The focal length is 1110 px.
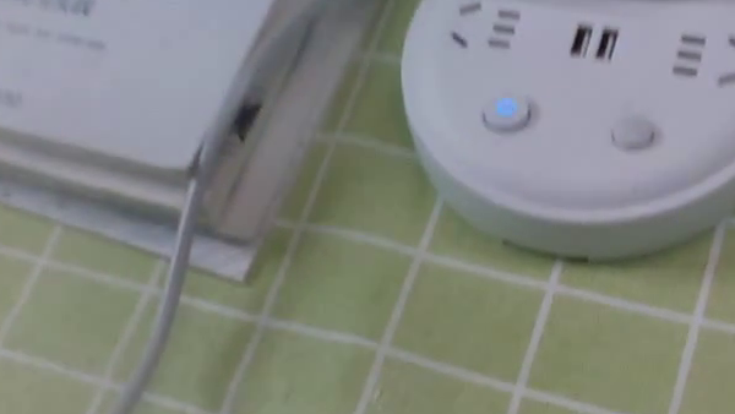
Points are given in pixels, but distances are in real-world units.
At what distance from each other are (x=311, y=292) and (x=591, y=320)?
0.097m

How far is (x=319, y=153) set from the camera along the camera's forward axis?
426 millimetres

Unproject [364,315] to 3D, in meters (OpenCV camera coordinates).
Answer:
(-0.001, 0.038, 0.388)

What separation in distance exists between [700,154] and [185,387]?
0.190 metres

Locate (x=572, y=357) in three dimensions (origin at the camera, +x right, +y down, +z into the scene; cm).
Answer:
(6.8, 5.0, 37.1)

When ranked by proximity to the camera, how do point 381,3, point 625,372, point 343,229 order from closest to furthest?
point 625,372, point 343,229, point 381,3

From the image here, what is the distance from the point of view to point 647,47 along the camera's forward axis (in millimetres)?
390

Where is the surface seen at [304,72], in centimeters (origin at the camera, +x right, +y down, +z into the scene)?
(-2.5, -5.3, 43.9)

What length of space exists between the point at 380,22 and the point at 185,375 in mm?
164

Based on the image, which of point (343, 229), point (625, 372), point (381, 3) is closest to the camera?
point (625, 372)

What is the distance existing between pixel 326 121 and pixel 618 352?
0.467ft

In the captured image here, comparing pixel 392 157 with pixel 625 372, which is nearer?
pixel 625 372

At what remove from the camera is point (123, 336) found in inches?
15.70

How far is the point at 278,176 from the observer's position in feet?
1.368

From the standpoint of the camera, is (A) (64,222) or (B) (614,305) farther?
(A) (64,222)

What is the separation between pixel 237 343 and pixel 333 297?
0.038m

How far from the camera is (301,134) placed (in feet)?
1.401

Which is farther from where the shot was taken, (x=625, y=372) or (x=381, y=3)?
(x=381, y=3)

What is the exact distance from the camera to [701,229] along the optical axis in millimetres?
381

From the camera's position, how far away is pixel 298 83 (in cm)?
43.7

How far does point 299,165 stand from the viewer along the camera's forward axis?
1.391ft

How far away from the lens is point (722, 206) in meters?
0.376

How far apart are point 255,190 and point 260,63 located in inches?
1.85
